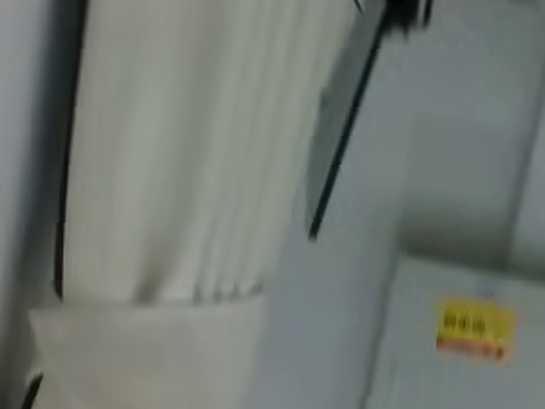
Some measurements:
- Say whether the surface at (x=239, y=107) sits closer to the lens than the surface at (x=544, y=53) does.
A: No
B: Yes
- B
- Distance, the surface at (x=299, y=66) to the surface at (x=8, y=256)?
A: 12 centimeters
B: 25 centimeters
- B
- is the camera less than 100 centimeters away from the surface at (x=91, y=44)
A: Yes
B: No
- A
